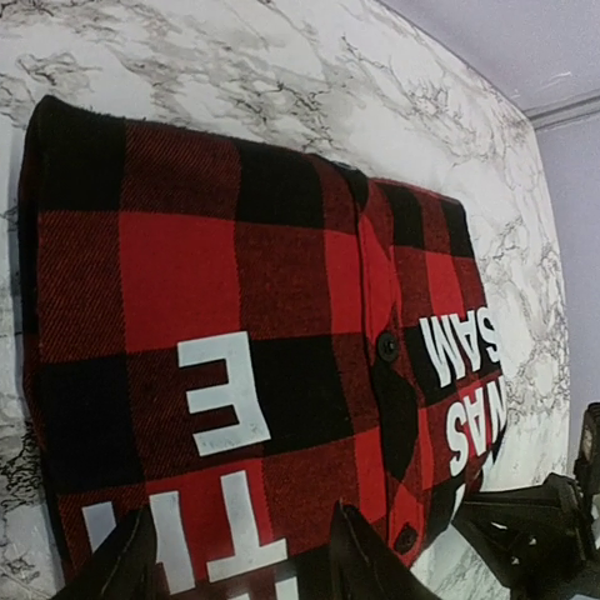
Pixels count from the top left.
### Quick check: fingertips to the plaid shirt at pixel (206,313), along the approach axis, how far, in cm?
5.1 cm.

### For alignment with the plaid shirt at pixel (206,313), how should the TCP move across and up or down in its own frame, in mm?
Left 11 mm and up 33 mm.

